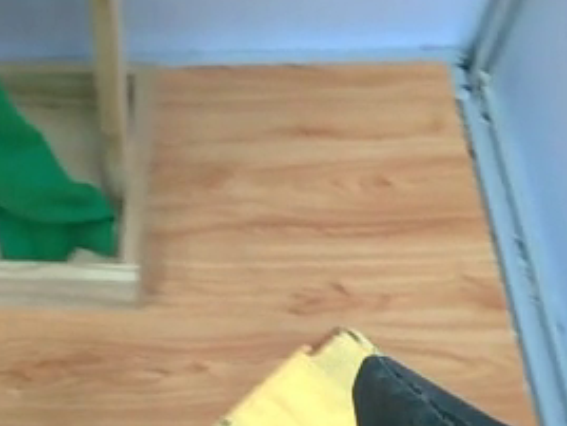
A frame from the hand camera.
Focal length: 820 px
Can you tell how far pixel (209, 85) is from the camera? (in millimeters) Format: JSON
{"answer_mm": 834}

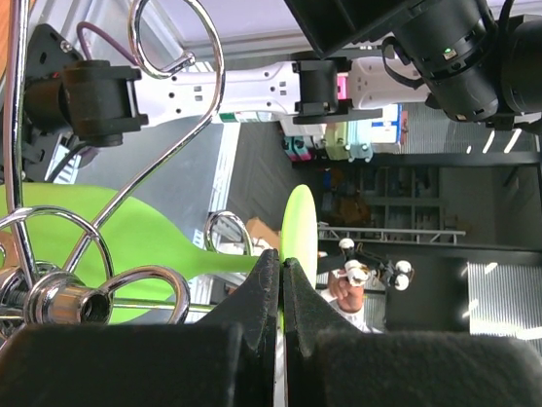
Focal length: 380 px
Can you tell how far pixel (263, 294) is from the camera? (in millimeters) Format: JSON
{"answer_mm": 96}

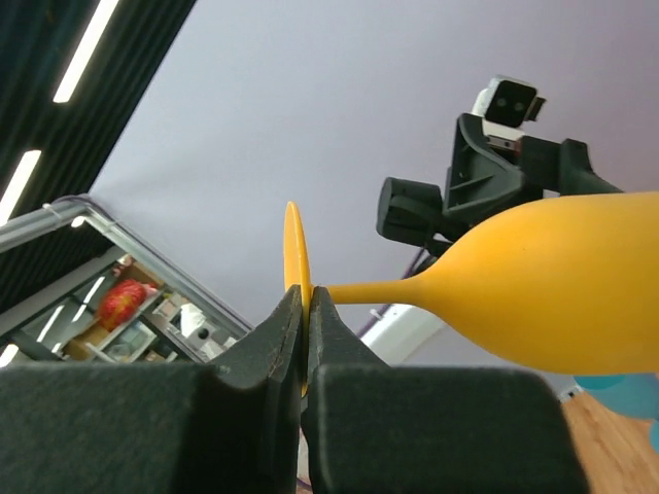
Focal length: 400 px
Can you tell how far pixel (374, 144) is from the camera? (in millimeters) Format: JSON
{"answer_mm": 680}

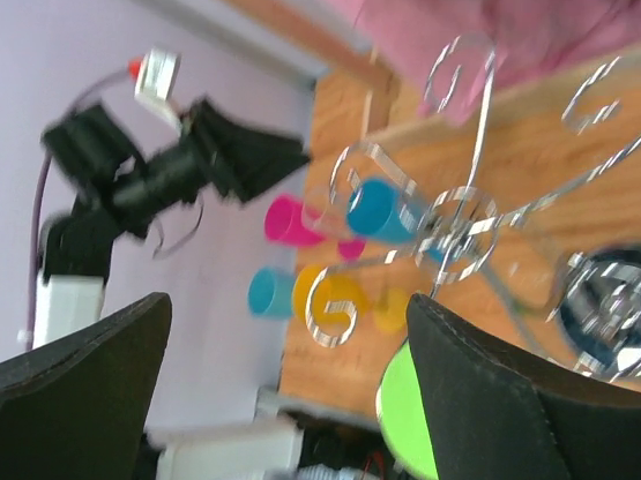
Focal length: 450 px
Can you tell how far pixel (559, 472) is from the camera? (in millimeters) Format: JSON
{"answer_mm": 63}

